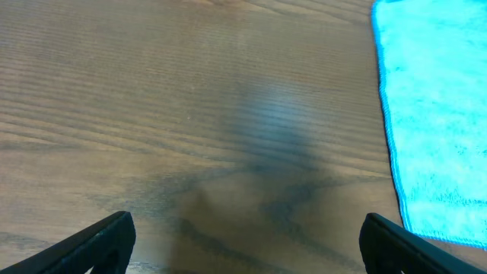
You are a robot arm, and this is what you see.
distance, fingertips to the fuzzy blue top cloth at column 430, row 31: 13.2in
